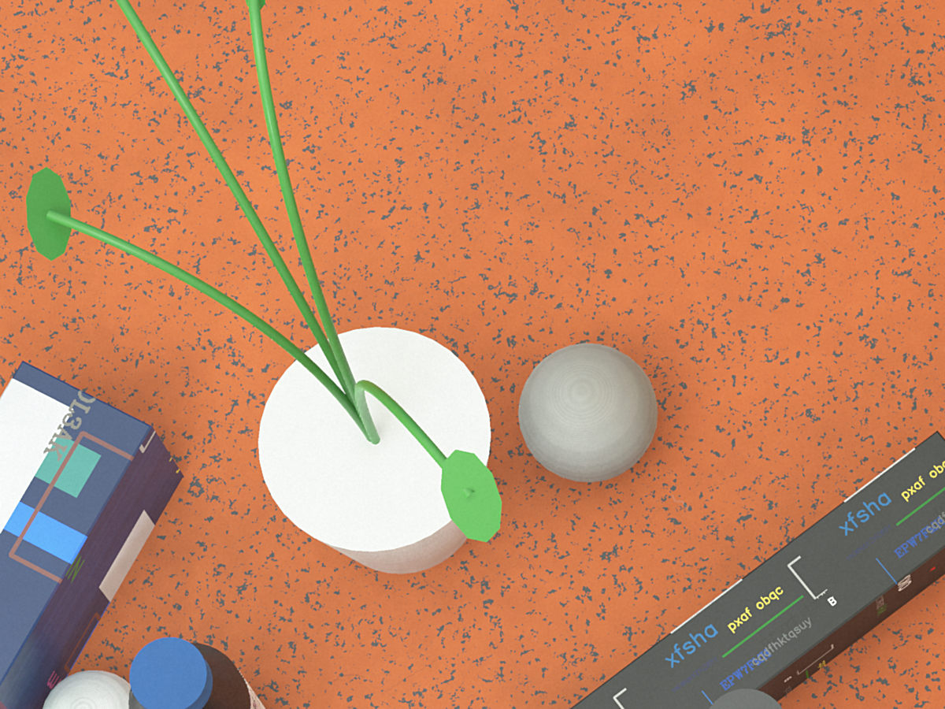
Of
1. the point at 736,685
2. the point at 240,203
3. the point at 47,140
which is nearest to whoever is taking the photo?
the point at 240,203

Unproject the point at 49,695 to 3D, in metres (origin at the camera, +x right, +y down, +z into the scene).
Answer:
(-0.172, 0.138, 1.788)

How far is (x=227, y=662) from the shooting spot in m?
1.718

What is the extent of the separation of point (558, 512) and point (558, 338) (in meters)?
0.076

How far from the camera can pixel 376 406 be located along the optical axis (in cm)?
175.3

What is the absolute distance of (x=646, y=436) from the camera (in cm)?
178.7

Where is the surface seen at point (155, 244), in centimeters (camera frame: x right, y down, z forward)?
(-13.5, -4.7, 187.7)

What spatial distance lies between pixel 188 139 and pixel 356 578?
0.211 meters

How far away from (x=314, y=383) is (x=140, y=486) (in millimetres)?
92

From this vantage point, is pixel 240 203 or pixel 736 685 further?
pixel 736 685

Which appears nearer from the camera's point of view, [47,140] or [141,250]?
[141,250]

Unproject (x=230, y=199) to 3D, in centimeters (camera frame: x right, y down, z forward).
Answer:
(-10.3, -6.6, 187.9)

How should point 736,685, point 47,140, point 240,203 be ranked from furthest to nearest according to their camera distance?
point 47,140, point 736,685, point 240,203

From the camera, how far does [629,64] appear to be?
1876mm

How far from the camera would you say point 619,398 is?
177.5cm

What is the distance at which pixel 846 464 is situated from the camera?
180.9 cm

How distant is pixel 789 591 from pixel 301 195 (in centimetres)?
28.3

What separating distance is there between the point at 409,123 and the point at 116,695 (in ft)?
0.927

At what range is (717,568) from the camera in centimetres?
180.2

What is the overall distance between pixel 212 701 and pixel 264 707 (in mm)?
112

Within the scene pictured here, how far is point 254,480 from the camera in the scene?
6.031ft

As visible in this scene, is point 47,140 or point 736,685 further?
point 47,140

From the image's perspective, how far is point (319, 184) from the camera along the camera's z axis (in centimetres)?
187.6
